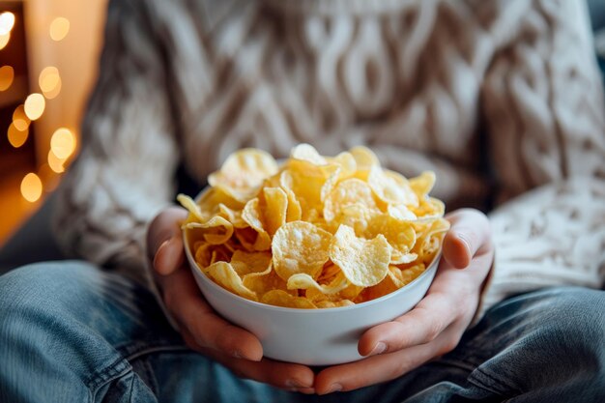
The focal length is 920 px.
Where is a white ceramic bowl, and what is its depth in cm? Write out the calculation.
Position in the image: (311, 323)
Edge pixels: (215, 309), (412, 307)
Size in the image = √((412 − 215)² + (309 − 307)²) = 197 px
Physical size ≈ 12.4 cm
Distance = focal length × physical size / size in the image = 920 × 12.4 / 197 = 57.9 cm
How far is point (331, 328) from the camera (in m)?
0.57
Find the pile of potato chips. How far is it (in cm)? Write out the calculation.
Position in the image: (313, 227)
Edge pixels: (184, 227), (448, 227)
Size in the image = 448 − 184 = 264 px
Physical size ≈ 17.1 cm
Distance = focal length × physical size / size in the image = 920 × 17.1 / 264 = 59.6 cm
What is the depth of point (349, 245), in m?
0.57
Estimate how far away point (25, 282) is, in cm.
64.8
